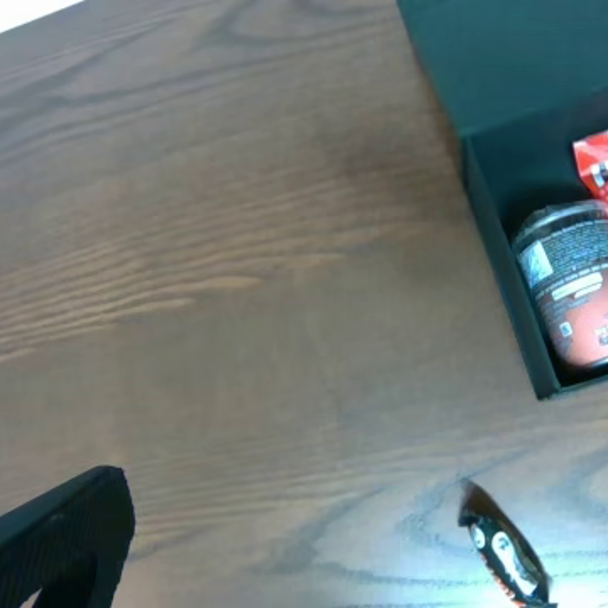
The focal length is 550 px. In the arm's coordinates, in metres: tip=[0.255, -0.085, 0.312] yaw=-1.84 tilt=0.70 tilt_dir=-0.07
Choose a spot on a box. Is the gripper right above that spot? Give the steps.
Box: pixel (551, 70)
Going straight down, the gripper lands at: (446, 449)
Offset right in the picture ≈ 0.081 m
Offset up in the picture ≈ 0.257 m
Picture right, in the arm's axes = (cos(yaw), sin(yaw)) = (cos(-1.84), sin(-1.84)) = (-0.266, -0.964)
Picture up, in the arm's axes = (-sin(yaw), cos(yaw)) = (0.964, -0.266)
Move = offset right × picture right + offset up × picture up = 0.081 × (-0.266, -0.964) + 0.257 × (0.964, -0.266) = (0.226, -0.146) m
Goal = tip + move = (0.255, -0.085) + (0.226, -0.146) = (0.481, -0.231) m
Distance to move = √(0.226² + (-0.146)²) = 0.269 m
Lined up (within 0.02 m)? 0.269 ≥ 0.02, so no
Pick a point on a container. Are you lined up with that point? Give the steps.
Container: pixel (597, 313)
Going straight down, the gripper lands at: (446, 449)
Offset right in the picture ≈ 0.097 m
Offset up in the picture ≈ 0.085 m
Picture right, in the arm's axes = (cos(yaw), sin(yaw)) = (cos(-1.84), sin(-1.84)) = (-0.266, -0.964)
Picture up, in the arm's axes = (-sin(yaw), cos(yaw)) = (0.964, -0.266)
Move = offset right × picture right + offset up × picture up = 0.097 × (-0.266, -0.964) + 0.085 × (0.964, -0.266) = (0.056, -0.116) m
Goal = tip + move = (0.255, -0.085) + (0.056, -0.116) = (0.311, -0.201) m
Distance to move = √(0.056² + (-0.116)²) = 0.129 m
Lined up (within 0.02 m)? 0.129 ≥ 0.02, so no
